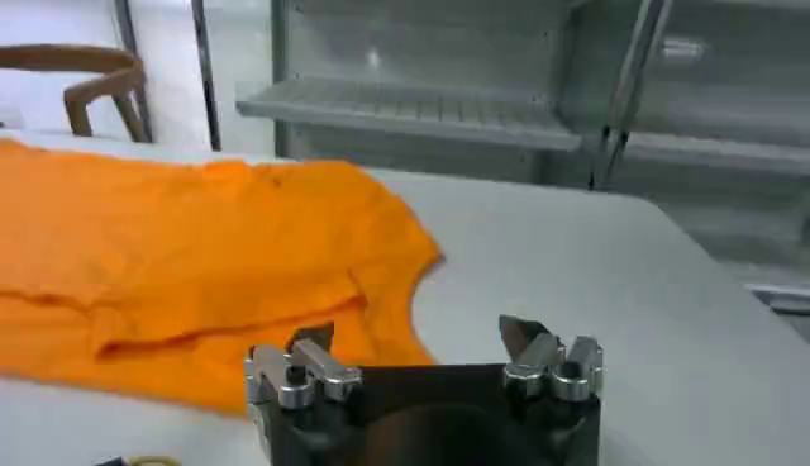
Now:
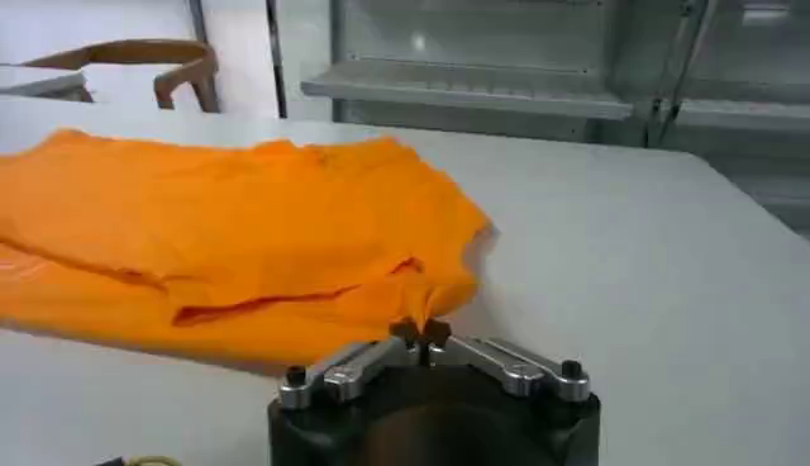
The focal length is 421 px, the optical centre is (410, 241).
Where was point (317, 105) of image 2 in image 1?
[256, 125]
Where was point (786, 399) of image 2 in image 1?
out of view
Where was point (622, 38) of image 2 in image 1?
[570, 69]
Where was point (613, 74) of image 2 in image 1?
[562, 103]
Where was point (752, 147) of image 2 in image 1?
[692, 179]
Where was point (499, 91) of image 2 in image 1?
[449, 118]
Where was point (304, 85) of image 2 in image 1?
[241, 105]
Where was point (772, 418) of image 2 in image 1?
out of view
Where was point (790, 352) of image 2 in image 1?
out of view
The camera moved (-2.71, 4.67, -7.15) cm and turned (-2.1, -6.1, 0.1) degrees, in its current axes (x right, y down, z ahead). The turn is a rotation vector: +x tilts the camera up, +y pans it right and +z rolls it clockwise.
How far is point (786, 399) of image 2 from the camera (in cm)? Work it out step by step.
Same point in image 1: out of view, so can't triangulate
Depth ≈ 22.8 cm
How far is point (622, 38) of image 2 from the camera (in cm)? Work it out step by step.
Same point in image 1: (570, 69)
Lens distortion: small
Corrected for the turn = (570, 69) rotated by (2.1, 6.1, -0.1) degrees = (627, 41)
Shift in x = 627 − 622 = 5 px, too small to triangulate
Depth ≈ 123.2 cm
